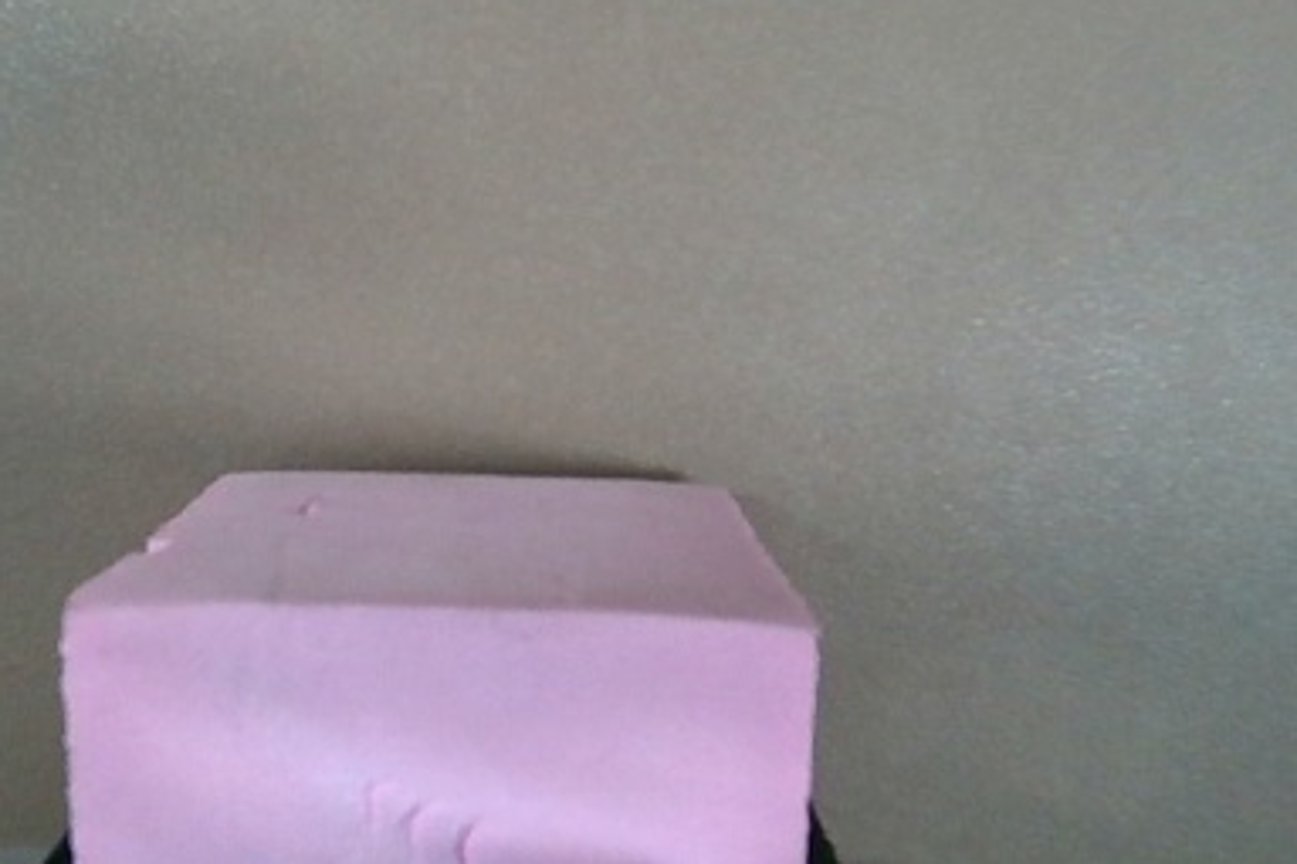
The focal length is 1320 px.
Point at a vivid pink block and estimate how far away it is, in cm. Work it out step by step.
Pixel: (445, 750)
Edge pixels: (72, 797), (807, 797)
Apparent span = 807 − 72 = 735 px
Actual span ≈ 6.1 cm
Distance = focal length × actual span ÷ apparent span = 1320 × 6.1 ÷ 735 = 11.0 cm
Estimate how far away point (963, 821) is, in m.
0.18
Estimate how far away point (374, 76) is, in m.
0.17
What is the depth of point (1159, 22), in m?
0.17
